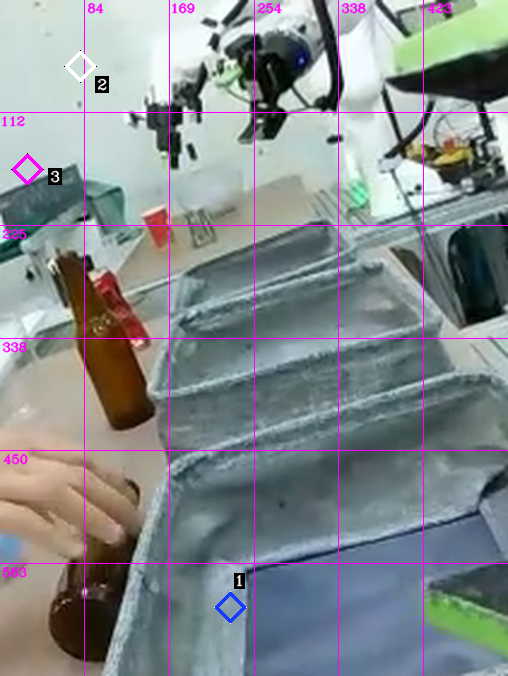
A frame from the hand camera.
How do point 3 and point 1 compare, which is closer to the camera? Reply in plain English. Pretty sure it's point 1.
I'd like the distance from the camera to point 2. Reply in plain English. The camera is 11.7 ft from point 2.
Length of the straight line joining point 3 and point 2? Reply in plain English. Approximately 1.7 ft.
